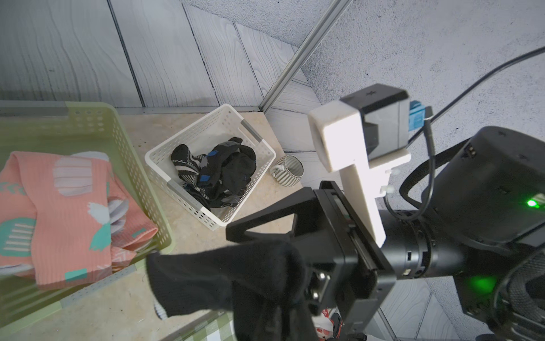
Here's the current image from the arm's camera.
[request] From where the camera is, is the surface at <230, 179> the more distant one compared to the surface at <249, 100>?
a. Yes
b. No
[reply] b
[request] Does the camera see the surface at <486, 90> from a shorter distance than the surface at <304, 85>?
a. No
b. Yes
[reply] b
[request] Farther one, the surface at <322, 298> or the surface at <102, 27>?
a. the surface at <102, 27>
b. the surface at <322, 298>
[reply] a
[request] For the log: distance between the surface at <360, 20> and the surface at <249, 100>?
a. 85 centimeters
b. 60 centimeters
c. 43 centimeters
[reply] c
[request] Compute the depth of the surface at <360, 20> in camera coordinates.
a. 55 centimeters
b. 77 centimeters
[reply] a
[request] distance from the surface at <102, 27> to the surface at <230, 179>?
a. 34 centimeters
b. 59 centimeters
[reply] a
